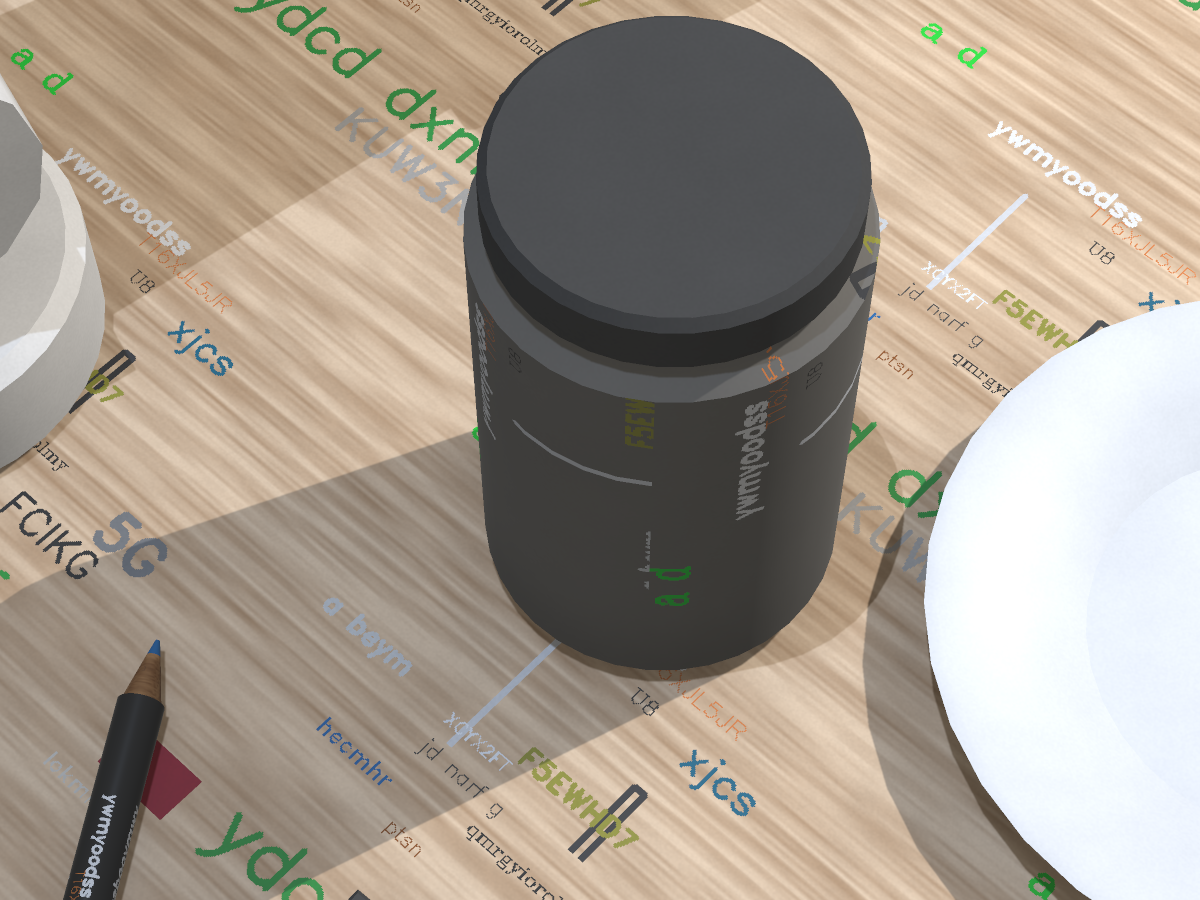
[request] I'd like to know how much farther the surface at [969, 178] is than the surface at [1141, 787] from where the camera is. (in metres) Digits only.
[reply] 0.091
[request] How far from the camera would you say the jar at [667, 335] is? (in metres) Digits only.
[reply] 0.470
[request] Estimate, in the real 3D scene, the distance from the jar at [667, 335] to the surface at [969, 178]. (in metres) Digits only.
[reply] 0.205
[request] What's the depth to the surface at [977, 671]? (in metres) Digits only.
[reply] 0.569
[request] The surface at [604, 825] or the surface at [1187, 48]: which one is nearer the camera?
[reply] surface at [604, 825]
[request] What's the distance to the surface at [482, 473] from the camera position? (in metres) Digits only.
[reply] 0.570
